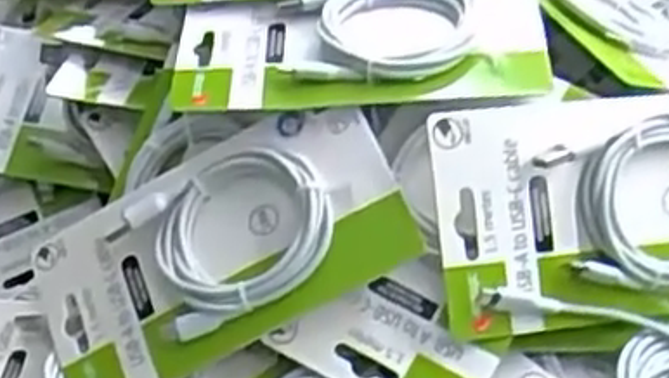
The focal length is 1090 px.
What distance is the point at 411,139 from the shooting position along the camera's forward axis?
20.12 inches

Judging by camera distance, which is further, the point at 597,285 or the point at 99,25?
the point at 99,25

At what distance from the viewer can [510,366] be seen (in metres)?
0.49

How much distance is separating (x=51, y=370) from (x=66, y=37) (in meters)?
0.21

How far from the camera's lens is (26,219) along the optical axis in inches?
23.80

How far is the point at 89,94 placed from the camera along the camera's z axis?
1.963 feet

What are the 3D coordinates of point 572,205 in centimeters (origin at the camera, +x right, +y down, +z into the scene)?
(10.6, 0.7, 48.8)

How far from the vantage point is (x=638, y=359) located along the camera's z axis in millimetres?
483

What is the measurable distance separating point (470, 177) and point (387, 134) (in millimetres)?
52

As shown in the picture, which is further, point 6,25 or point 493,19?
point 6,25

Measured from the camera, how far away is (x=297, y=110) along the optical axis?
51.5 cm

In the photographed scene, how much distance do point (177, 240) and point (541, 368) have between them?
6.96 inches

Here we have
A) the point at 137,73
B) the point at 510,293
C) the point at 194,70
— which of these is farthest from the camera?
the point at 137,73

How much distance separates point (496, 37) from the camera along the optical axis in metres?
0.54

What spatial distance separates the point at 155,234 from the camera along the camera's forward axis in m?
0.51

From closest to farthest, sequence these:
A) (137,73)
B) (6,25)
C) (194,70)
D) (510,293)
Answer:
1. (510,293)
2. (194,70)
3. (137,73)
4. (6,25)

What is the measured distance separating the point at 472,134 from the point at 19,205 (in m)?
0.27

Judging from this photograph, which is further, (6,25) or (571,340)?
(6,25)

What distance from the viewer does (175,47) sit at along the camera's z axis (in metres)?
0.57

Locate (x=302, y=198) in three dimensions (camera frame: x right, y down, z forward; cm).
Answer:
(-1.4, 0.4, 49.0)

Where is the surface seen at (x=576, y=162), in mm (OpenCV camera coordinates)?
(107, -12, 487)

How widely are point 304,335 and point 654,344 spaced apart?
0.16 metres

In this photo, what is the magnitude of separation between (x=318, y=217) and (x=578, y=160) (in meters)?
0.12
